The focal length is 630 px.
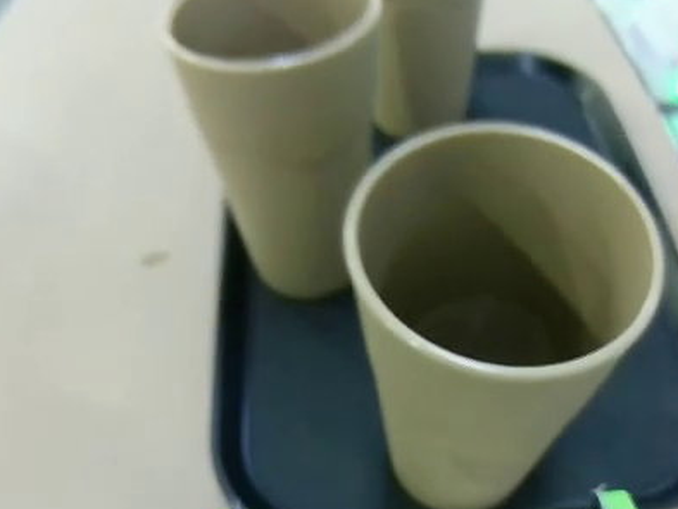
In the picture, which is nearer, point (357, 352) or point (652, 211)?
point (357, 352)

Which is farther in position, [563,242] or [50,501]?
[50,501]

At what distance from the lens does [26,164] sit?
0.44 metres

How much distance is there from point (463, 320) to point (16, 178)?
347mm

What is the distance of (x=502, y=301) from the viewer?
0.828 ft

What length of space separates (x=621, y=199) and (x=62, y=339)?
0.30 m

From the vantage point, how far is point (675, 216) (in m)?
0.37

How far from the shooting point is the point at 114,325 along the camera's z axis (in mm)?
345

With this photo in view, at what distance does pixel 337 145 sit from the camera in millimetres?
258

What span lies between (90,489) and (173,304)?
114 mm

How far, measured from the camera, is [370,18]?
0.23 m

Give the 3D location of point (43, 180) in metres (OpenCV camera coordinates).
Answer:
(-0.213, -0.057, 0.423)

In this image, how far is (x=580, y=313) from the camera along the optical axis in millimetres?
218

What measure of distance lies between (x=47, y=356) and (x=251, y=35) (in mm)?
210

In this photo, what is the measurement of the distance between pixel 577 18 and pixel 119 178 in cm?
40.1

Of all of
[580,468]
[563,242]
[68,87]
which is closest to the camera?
[563,242]

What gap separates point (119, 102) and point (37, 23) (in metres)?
0.21

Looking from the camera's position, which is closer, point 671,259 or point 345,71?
point 345,71

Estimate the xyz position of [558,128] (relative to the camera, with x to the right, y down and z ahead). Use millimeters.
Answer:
(151, -89, 417)

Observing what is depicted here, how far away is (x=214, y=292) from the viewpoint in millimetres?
354

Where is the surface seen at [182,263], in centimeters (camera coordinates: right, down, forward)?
(-9.3, 0.4, 36.9)

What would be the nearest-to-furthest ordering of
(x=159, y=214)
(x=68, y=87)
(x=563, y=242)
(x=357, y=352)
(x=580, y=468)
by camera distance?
(x=563, y=242)
(x=580, y=468)
(x=357, y=352)
(x=159, y=214)
(x=68, y=87)

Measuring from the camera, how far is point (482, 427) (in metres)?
0.17
